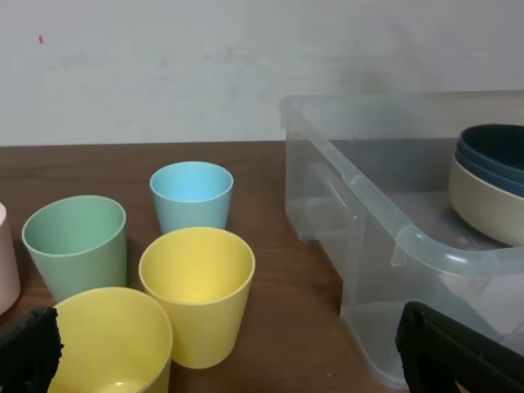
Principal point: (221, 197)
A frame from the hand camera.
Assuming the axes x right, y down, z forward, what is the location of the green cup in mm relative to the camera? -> (-131, 37, 314)
